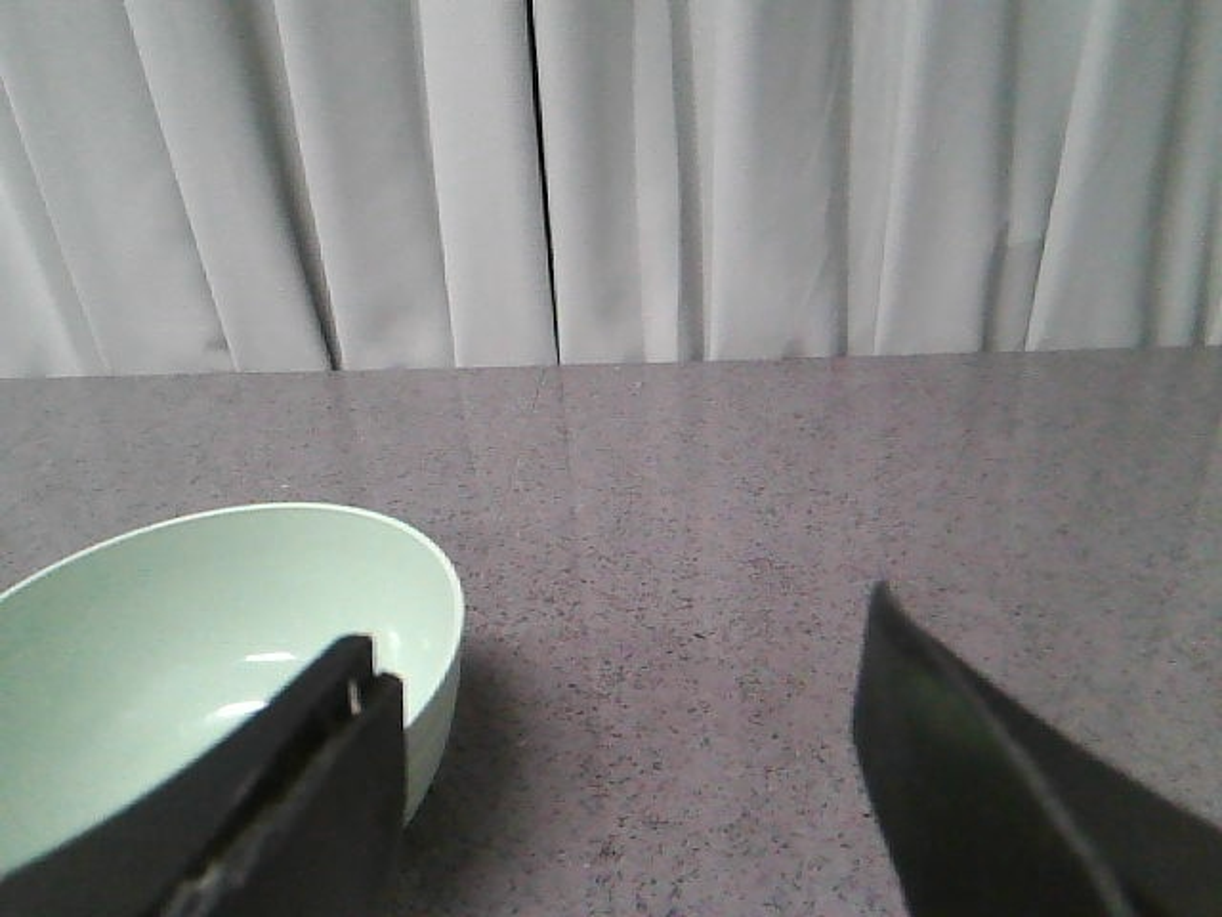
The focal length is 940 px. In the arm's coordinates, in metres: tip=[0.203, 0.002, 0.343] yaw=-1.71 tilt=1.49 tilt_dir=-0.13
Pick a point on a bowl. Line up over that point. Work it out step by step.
Bowl: at (172, 631)
Going straight down, the gripper lands: below the image
Gap right in the image ≈ -0.216 m
Gap up in the image ≈ 0.256 m
Image right, in the arm's axes = (cos(yaw), sin(yaw)) = (cos(-1.71), sin(-1.71)) = (-0.139, -0.990)
Image up, in the arm's axes = (-sin(yaw), cos(yaw)) = (0.990, -0.139)
Move = gap right × image right + gap up × image up = -0.216 × (-0.139, -0.990) + 0.256 × (0.990, -0.139) = (0.283, 0.178) m
Goal = tip + move = (0.203, 0.002) + (0.283, 0.178) = (0.486, 0.180) m
Length of the move = √(0.283² + 0.178²) = 0.334 m
Lined up to begin with (within 0.02 m)? 0.334 ≥ 0.02, so no
